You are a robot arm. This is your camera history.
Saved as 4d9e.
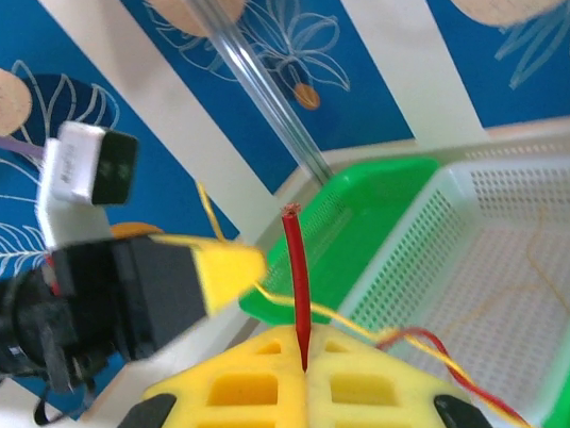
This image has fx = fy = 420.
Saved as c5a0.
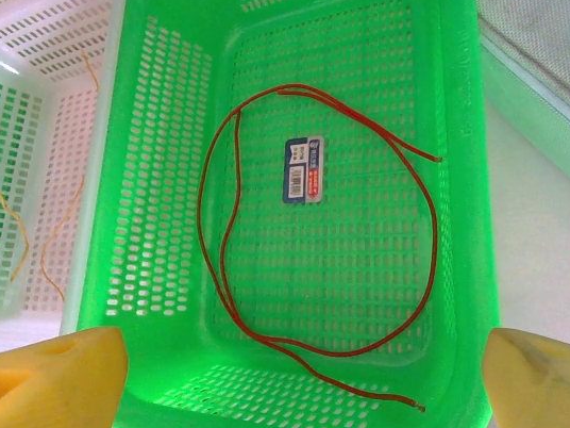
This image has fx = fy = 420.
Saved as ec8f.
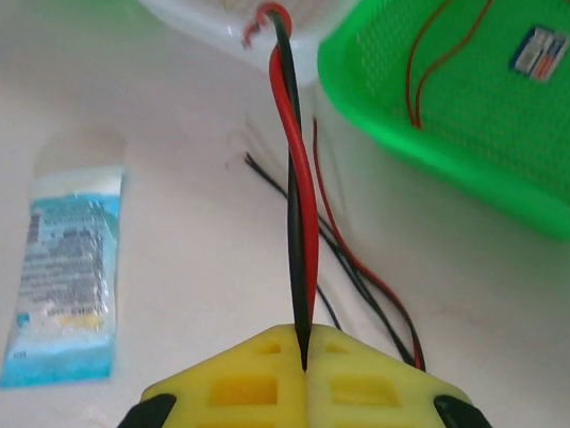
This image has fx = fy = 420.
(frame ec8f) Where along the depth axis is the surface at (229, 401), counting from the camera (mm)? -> 76
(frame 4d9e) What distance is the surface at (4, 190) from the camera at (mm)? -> 616
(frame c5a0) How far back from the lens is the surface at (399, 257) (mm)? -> 289
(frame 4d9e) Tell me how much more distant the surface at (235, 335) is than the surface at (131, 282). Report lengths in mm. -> 632
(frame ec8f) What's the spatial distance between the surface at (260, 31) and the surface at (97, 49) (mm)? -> 249
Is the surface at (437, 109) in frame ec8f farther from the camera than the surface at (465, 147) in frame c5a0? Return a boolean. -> true
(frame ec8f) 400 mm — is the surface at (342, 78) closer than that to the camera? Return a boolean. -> true
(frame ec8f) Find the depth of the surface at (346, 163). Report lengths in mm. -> 349
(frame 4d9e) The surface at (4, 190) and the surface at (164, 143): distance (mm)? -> 253
